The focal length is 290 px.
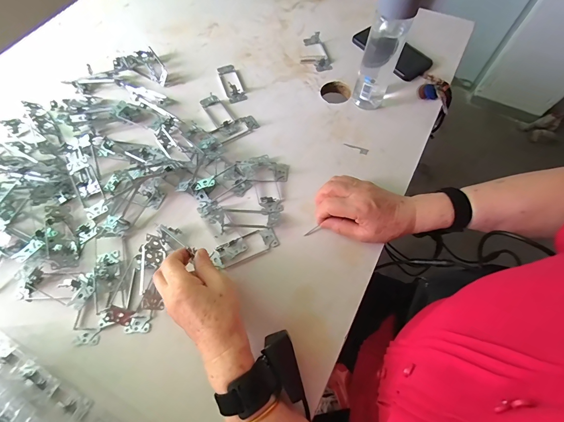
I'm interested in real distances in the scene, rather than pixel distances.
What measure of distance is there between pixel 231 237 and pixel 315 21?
52.4 centimetres

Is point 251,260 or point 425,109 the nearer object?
point 251,260

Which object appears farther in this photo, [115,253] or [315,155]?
[315,155]

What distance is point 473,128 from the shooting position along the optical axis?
1.352 metres

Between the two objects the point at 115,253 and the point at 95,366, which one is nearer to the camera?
the point at 95,366

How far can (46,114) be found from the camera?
54.6cm

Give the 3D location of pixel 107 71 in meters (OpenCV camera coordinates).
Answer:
(-0.358, -0.286, 0.593)

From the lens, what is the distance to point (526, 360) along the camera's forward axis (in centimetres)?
19.8

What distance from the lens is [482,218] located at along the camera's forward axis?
0.380m

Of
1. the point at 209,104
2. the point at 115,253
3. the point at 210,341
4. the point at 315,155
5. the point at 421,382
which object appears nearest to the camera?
the point at 421,382

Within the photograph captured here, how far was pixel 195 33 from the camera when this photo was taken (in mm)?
643

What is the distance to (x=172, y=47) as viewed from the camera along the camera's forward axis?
2.058ft

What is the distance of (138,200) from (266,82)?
0.332 meters

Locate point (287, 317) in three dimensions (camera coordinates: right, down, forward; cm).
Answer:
(0.7, 14.7, 40.2)

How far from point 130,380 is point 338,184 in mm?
372

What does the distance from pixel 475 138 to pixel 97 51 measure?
148.1 centimetres

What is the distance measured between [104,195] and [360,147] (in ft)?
1.419

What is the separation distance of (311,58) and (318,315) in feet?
1.624

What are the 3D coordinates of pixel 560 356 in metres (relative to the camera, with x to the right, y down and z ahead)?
(0.177, 0.093, 0.184)

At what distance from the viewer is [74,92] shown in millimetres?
568

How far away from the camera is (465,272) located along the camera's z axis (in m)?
0.396

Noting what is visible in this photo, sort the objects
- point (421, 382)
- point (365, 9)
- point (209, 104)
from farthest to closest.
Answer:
point (365, 9), point (209, 104), point (421, 382)

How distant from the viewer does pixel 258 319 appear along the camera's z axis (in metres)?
0.402
